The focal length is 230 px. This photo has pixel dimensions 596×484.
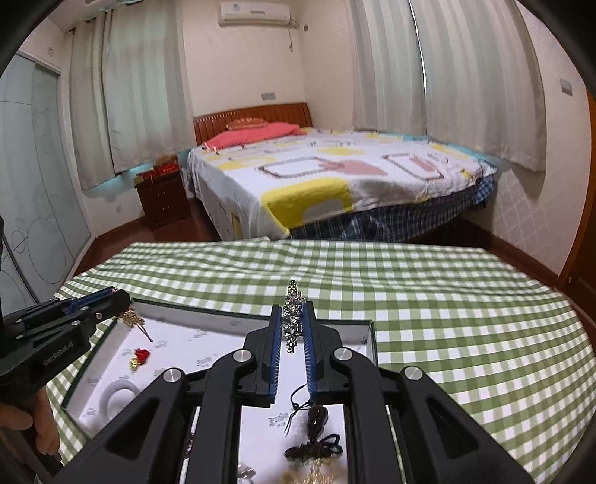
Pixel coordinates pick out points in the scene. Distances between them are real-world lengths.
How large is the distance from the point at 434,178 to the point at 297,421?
90.4 centimetres

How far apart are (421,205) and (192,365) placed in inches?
30.91

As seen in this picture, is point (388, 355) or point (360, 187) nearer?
point (388, 355)

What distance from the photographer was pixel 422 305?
25.2cm

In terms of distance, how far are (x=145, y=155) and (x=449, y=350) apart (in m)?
2.555

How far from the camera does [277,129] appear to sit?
6.326 feet

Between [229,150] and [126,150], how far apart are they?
3.902ft

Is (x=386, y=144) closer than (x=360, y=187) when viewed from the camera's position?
No

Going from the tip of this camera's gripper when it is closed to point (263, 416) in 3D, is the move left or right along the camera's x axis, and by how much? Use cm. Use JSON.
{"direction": "left", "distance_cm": 2.6}

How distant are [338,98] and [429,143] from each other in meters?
1.215

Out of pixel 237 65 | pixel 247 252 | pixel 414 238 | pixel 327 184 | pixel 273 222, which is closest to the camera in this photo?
pixel 247 252

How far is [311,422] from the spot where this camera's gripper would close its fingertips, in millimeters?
109

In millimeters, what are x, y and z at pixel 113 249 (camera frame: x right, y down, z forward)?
(-1706, -55, 1705)

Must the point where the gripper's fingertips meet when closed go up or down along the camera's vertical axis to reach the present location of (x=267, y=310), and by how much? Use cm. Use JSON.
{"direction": "down", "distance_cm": 3.5}

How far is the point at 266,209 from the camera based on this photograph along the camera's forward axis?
0.461m

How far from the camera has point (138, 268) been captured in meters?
0.405

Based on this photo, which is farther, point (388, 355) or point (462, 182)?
point (462, 182)

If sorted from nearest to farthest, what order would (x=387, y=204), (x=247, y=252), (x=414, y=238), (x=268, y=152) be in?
(x=247, y=252)
(x=387, y=204)
(x=414, y=238)
(x=268, y=152)

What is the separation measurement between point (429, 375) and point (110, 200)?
9.065ft

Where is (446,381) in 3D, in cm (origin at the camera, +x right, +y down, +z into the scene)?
(16.0, 13.0, 16.7)

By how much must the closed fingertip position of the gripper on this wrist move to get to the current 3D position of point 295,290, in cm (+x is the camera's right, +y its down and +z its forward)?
(0.2, -1.5, 1.2)

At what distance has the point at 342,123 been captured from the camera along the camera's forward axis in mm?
2052

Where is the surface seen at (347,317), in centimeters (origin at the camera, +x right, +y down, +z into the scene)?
(6.9, 7.5, 26.4)

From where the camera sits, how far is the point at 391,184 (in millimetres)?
590

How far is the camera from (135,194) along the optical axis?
1.974 metres

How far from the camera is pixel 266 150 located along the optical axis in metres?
1.187

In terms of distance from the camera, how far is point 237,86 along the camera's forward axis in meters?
1.991
